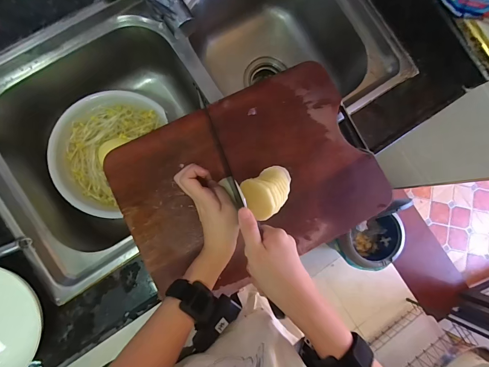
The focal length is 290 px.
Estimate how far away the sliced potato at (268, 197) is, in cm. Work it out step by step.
Edge pixels: (246, 204), (291, 179)
Physical span ≈ 7.6 cm
Span in pixels = √((291 − 246)² + (204 − 179)²) = 51 px
Distance = focal length × physical span ÷ span in pixels = 290 × 7.6 ÷ 51 = 43.2 cm
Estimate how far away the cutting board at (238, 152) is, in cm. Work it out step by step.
Edge pixels: (141, 259), (372, 154)
Physical span ≈ 40.0 cm
Span in pixels = √((372 − 141)² + (259 − 154)²) = 254 px
Distance = focal length × physical span ÷ span in pixels = 290 × 40.0 ÷ 254 = 45.7 cm
